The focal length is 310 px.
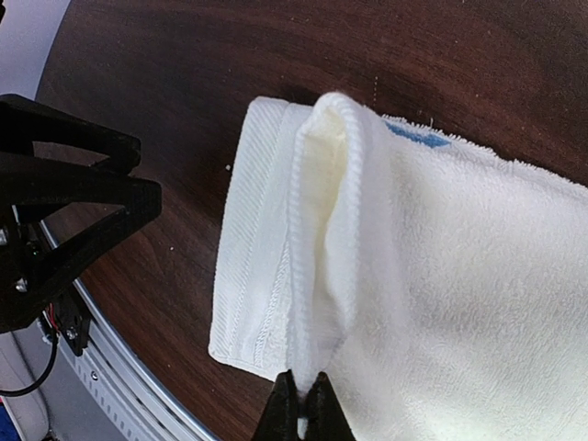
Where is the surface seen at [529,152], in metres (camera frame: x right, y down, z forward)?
(0.088, -0.025, 0.095)

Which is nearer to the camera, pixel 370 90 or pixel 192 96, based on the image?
pixel 370 90

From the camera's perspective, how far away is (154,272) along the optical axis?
0.596 feet

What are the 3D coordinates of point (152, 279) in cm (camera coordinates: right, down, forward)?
(-9.4, 3.9, 18.4)

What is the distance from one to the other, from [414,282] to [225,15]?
6.47 inches

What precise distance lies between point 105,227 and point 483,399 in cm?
16.5

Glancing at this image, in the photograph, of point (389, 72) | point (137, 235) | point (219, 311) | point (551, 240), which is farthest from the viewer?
point (137, 235)

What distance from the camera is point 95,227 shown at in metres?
0.10

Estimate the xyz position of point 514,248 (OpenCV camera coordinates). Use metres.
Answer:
(0.078, 0.011, 0.093)

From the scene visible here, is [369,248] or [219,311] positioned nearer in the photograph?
[369,248]

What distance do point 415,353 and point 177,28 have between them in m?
0.22

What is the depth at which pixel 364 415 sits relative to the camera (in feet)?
0.36

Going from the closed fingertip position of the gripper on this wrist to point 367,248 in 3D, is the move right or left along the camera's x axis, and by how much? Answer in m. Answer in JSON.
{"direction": "right", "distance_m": 0.022}

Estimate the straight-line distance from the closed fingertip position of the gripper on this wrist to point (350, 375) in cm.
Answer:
2.7

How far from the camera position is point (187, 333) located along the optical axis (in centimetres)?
17.5

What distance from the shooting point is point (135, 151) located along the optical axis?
141mm

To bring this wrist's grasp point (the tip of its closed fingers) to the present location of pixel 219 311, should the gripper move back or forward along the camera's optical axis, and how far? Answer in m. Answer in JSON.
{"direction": "forward", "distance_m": 0.053}

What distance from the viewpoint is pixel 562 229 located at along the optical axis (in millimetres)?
87

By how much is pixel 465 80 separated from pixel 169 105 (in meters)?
0.16

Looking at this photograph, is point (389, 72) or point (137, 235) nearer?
point (389, 72)

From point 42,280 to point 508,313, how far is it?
0.570 feet

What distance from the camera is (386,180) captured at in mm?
104

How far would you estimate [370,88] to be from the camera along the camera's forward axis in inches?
4.67

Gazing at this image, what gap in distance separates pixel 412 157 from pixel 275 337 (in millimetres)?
96

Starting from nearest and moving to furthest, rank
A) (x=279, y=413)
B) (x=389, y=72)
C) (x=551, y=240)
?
1. (x=279, y=413)
2. (x=551, y=240)
3. (x=389, y=72)

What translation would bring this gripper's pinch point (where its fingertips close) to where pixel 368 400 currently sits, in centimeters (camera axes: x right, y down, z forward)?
(2.7, 2.0, 1.8)

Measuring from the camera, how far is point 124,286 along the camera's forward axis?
199 mm
